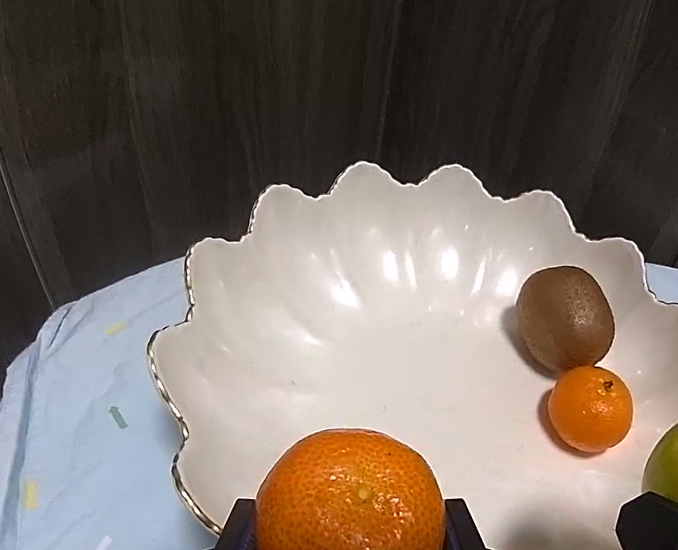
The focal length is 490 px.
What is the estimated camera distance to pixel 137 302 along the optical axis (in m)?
0.294

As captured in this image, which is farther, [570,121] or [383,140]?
[383,140]

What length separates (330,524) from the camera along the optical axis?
8.6 centimetres

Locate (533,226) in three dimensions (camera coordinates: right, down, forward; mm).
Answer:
(126, -36, 303)

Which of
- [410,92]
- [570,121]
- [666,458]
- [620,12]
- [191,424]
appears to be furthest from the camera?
[410,92]

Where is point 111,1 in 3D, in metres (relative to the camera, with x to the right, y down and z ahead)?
(-0.159, -0.208, 0.287)

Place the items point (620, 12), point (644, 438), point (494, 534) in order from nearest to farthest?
1. point (494, 534)
2. point (644, 438)
3. point (620, 12)

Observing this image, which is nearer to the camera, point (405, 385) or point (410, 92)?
point (405, 385)

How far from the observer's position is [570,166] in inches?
18.47

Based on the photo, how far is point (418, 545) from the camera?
88 mm

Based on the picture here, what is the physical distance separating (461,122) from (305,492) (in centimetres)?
52.5

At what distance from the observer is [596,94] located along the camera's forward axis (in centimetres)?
41.4

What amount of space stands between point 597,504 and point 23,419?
308 millimetres

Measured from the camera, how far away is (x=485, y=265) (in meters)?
0.309

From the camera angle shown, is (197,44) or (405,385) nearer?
(405,385)

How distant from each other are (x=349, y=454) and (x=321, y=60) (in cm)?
46.4

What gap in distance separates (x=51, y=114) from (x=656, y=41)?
49.7 centimetres

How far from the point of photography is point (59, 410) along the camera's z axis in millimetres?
225

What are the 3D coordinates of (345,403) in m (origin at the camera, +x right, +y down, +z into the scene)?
(0.003, 0.066, 0.244)

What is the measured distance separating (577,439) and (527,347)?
7.6 cm

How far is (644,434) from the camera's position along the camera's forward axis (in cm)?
22.3

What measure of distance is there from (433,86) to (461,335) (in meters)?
0.368

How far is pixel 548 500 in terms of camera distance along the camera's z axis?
205mm
